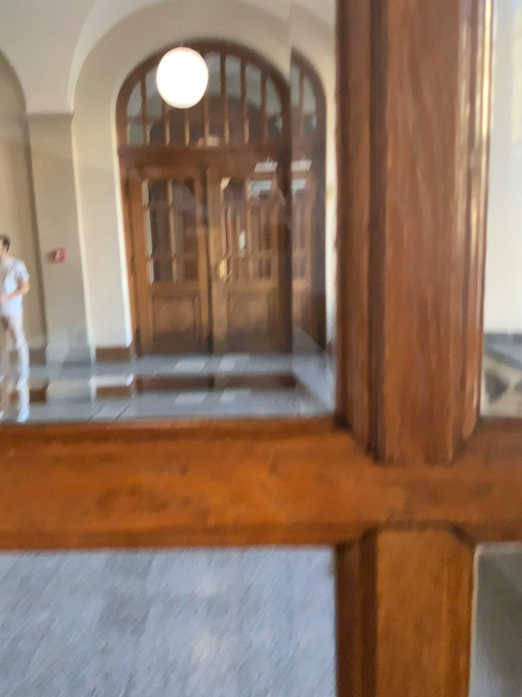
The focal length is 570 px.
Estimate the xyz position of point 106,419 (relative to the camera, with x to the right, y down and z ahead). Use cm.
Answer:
(-8, 4, 29)

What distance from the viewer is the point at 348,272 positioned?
0.85 ft

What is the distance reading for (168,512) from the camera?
0.27 metres

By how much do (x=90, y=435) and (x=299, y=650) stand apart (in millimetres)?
2210

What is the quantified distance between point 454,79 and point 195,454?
200 mm

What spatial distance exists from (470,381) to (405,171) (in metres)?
0.10

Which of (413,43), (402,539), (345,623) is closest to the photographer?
(413,43)

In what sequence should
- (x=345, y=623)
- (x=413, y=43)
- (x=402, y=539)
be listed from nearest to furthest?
(x=413, y=43) → (x=402, y=539) → (x=345, y=623)

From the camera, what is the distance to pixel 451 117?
0.24 meters

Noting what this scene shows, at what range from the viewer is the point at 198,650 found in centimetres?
220

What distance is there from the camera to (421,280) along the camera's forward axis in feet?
0.82

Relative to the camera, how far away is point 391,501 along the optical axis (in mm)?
263

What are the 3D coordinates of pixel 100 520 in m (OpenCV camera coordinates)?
(-0.07, 0.08, 0.27)

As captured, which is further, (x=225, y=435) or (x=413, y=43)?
(x=225, y=435)

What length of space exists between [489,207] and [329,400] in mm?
128

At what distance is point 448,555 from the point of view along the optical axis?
0.27 metres

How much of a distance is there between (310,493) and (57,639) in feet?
8.19

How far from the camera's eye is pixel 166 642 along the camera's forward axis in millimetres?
2250

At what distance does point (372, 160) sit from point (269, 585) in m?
2.45

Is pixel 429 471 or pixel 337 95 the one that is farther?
pixel 429 471

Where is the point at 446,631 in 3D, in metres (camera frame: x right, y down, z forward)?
(0.08, 0.13, 0.25)

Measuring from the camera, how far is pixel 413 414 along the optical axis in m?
0.26

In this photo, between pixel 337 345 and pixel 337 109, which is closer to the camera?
pixel 337 109
